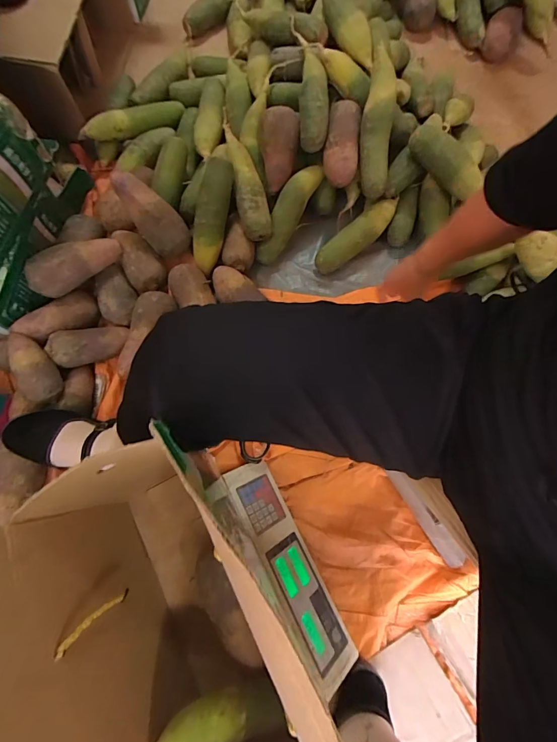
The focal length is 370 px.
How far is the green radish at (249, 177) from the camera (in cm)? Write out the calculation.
Endpoints: (224, 109), (253, 242)
Actual size ≈ 25.5 cm
Apparent size = √((253 - 224)² + (242 - 109)²) = 136 px
Depth = focal length × actual size / apparent size = 370 × 25.5 / 136 = 69.4 cm
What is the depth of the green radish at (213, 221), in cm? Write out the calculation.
Endpoints: (224, 153), (203, 273)
Actual size ≈ 21.9 cm
Apparent size = √((224 - 203)² + (273 - 153)²) = 122 px
Depth = focal length × actual size / apparent size = 370 × 21.9 / 122 = 66.4 cm
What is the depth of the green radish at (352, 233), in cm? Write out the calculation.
Endpoints: (317, 271), (398, 200)
Actual size ≈ 21.4 cm
Apparent size = √((398 - 317)² + (271 - 200)²) = 108 px
Depth = focal length × actual size / apparent size = 370 × 21.4 / 108 = 73.3 cm
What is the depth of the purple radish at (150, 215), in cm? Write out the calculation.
Endpoints: (114, 171), (181, 255)
Actual size ≈ 19.7 cm
Apparent size = √((181 - 114)² + (255 - 171)²) = 107 px
Depth = focal length × actual size / apparent size = 370 × 19.7 / 107 = 68.1 cm
